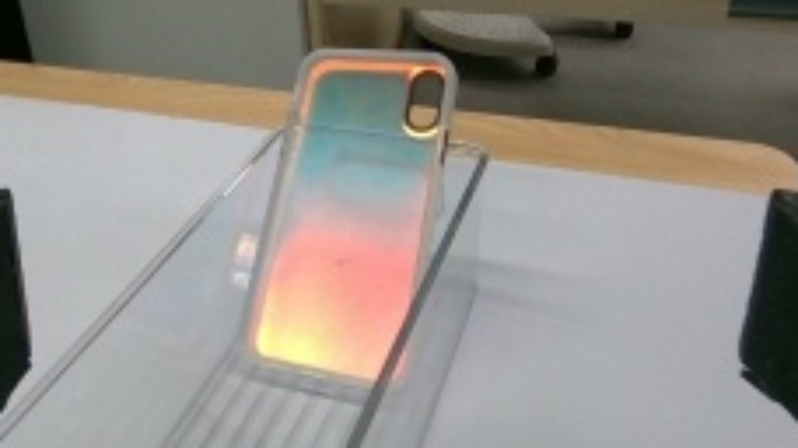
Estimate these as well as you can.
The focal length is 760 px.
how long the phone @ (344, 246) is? Roughly 14 centimetres.
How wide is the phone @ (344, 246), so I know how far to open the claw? It's about 7 centimetres across.
